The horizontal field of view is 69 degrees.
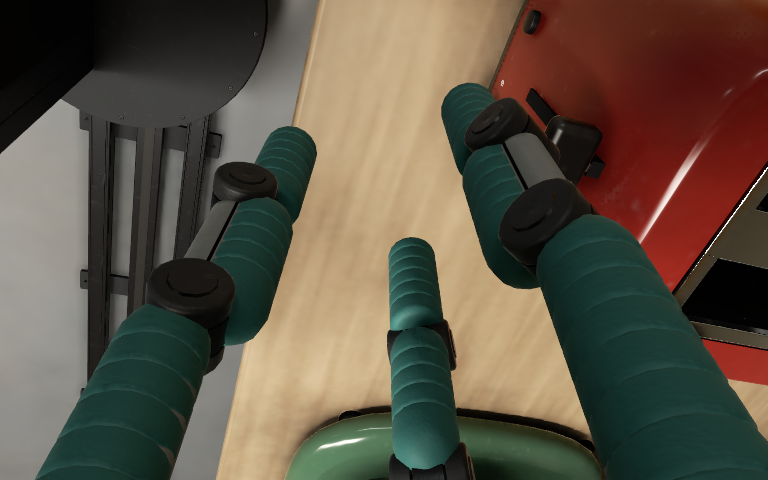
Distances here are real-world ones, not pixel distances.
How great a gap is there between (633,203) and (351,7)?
211 mm

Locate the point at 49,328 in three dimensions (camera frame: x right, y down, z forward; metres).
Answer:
(-0.930, 0.246, 1.566)

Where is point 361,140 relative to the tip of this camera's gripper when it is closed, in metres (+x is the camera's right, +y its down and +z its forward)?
(-0.017, -0.055, 0.224)

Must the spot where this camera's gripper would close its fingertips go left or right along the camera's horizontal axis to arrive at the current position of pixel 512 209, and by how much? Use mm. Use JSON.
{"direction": "right", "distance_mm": 20}

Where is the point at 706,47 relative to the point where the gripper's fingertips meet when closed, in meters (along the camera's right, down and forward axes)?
(0.112, -0.055, 0.033)

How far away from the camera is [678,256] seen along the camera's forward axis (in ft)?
0.73

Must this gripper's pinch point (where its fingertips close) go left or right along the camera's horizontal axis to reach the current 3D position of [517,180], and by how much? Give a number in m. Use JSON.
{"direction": "right", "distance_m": 0.023}

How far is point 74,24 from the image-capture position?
32.30 inches

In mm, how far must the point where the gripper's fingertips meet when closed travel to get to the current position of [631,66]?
128

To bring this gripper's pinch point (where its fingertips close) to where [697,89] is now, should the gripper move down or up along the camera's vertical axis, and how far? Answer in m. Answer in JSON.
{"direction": "up", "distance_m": 0.039}

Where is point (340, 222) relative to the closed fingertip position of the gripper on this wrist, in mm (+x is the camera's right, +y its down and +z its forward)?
(-35, 0, 260)

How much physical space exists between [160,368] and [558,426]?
22.82 inches

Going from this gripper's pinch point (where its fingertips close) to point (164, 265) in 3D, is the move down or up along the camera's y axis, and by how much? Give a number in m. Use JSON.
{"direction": "down", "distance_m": 0.018}

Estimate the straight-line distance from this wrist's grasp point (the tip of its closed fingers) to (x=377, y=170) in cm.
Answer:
24.1

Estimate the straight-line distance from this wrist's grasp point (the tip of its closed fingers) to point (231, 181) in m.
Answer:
0.05

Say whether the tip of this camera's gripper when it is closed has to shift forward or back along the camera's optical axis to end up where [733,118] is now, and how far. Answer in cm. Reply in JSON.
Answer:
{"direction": "forward", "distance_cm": 2.4}

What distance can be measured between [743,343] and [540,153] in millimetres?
203

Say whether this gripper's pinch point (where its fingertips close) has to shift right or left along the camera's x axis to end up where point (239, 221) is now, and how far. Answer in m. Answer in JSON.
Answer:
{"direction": "left", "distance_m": 0.033}

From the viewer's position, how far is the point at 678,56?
20.7 cm

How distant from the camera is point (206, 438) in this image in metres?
1.89
